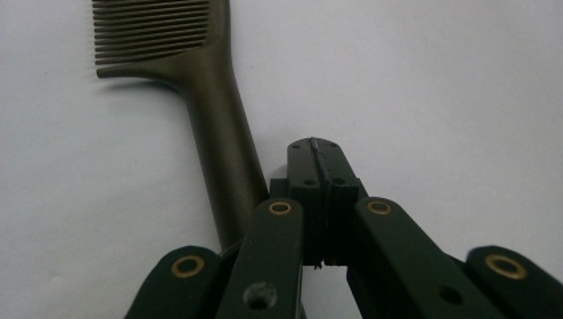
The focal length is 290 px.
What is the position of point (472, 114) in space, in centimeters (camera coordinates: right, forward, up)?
(9.9, 14.7, 2.3)

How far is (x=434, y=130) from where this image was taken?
0.14 meters

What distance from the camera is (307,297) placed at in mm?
102

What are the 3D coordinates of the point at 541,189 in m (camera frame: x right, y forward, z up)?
(0.133, 0.145, -0.015)

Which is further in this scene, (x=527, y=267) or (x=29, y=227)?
(x=29, y=227)

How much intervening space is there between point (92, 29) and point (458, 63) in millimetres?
174

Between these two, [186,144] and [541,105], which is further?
[541,105]

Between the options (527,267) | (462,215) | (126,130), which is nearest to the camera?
(527,267)

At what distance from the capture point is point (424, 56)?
149mm

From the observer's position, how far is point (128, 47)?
10.6 centimetres

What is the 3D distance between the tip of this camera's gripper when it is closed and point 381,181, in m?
0.03

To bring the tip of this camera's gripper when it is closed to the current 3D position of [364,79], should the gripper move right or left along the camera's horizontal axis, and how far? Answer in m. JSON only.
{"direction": "right", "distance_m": 0.029}

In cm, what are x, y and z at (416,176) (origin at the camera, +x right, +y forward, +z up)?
(6.1, 12.8, -0.8)

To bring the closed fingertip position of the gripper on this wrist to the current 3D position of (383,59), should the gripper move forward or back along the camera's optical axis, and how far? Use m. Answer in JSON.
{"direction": "forward", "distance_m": 0.029}

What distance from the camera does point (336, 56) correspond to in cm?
13.4

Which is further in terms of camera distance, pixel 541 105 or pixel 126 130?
pixel 541 105

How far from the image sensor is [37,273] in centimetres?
8.4

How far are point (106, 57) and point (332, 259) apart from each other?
0.10 m

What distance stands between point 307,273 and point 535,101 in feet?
0.54

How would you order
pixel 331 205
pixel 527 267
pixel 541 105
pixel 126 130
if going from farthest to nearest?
pixel 541 105 > pixel 126 130 > pixel 331 205 > pixel 527 267

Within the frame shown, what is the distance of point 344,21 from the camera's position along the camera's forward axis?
14.1cm

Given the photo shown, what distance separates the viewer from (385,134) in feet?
0.42

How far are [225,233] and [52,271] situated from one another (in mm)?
54

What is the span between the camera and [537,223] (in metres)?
0.14

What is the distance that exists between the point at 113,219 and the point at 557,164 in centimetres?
21.2

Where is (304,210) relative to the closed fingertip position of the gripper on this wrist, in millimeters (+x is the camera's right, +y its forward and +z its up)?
(-4, -36, -7)
